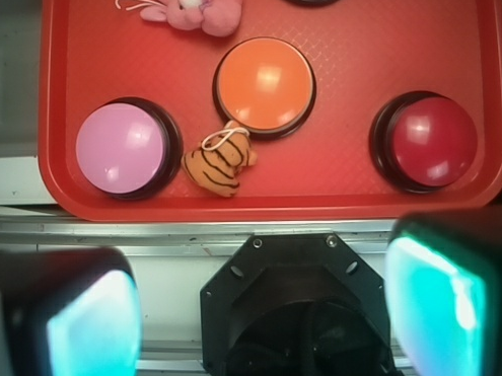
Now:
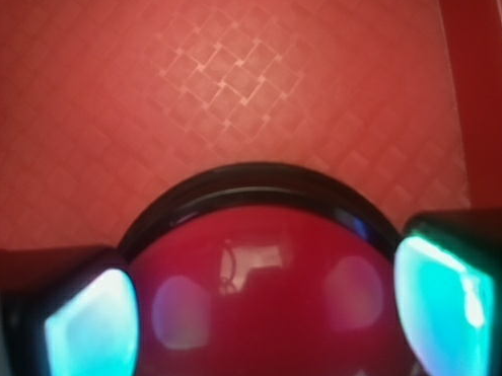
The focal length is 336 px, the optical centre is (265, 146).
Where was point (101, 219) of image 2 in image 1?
[365, 104]
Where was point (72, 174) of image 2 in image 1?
[356, 88]
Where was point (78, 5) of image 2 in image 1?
[361, 30]
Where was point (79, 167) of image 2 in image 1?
[359, 86]
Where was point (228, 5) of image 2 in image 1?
[413, 37]
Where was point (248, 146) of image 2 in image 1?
[417, 85]
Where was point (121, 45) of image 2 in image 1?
[376, 46]
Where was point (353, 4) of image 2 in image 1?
[454, 42]
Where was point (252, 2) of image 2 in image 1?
[421, 37]
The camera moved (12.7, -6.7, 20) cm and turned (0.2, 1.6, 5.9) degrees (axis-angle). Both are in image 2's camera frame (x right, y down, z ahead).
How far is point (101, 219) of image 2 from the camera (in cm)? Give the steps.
Match in image 1: (365, 104)
Lens distortion: small
With the camera's turn undone = (365, 104) rotated by (-0.2, -1.6, -5.9) degrees = (350, 96)
Disparity in x = 350 − 101 = 249 px
Pixels from centre = 350 − 265 = 85 px
Depth = (focal length × move right − pixels from centre × move ahead) ÷ disparity = (336 × 12.7 − 85 × 20) ÷ 249 = (4267.2 − 1700) ÷ 249 = 2567.2 ÷ 249 = 10.3 cm
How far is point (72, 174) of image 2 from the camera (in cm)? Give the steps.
Match in image 1: (356, 88)
Lens distortion: too large to triangulate
Estimated depth ≈ 10.1 cm
